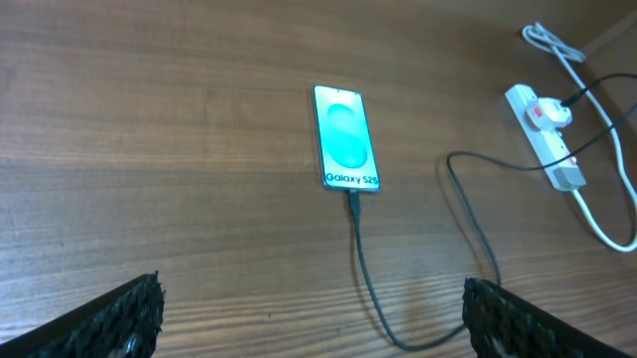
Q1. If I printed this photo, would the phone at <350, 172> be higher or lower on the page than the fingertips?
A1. The phone at <350, 172> is higher in the photo.

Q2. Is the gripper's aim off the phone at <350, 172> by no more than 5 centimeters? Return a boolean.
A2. false

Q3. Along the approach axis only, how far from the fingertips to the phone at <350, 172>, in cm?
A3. That'd be 26 centimeters.

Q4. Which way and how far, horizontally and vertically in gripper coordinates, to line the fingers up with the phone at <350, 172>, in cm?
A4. It's 4 centimeters right and 8 centimeters down.

